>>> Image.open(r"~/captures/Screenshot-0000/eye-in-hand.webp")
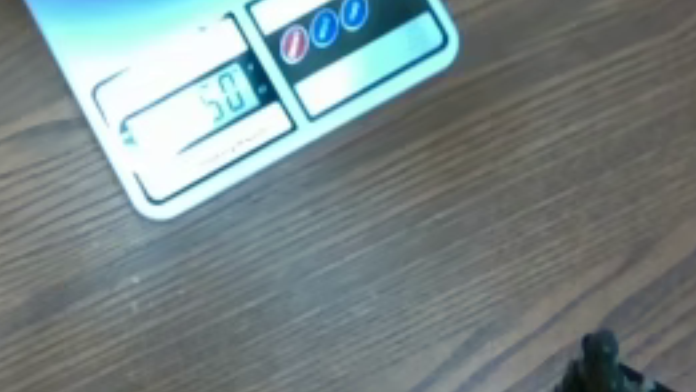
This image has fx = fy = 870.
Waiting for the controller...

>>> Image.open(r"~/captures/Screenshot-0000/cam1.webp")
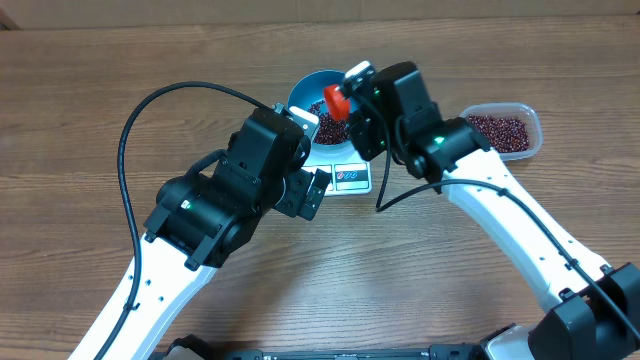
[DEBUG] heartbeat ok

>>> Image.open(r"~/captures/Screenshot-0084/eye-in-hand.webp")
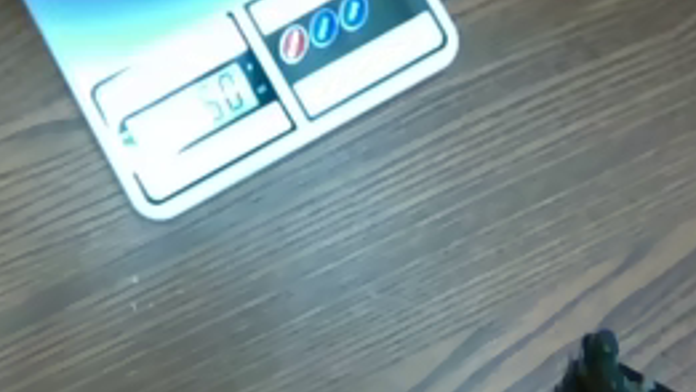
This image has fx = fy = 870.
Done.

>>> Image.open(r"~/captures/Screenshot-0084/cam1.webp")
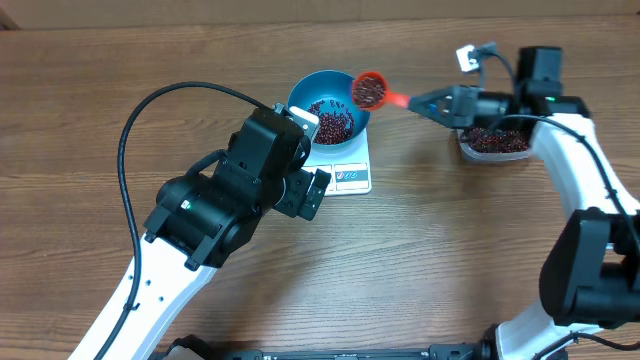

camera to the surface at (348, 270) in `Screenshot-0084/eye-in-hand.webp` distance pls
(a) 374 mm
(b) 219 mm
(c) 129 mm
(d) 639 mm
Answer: a
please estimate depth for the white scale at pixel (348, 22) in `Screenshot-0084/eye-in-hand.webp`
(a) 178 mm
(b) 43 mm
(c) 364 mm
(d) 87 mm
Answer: c
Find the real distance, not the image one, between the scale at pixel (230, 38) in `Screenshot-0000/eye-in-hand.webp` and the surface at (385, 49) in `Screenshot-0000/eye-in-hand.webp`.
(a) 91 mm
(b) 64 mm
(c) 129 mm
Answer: b
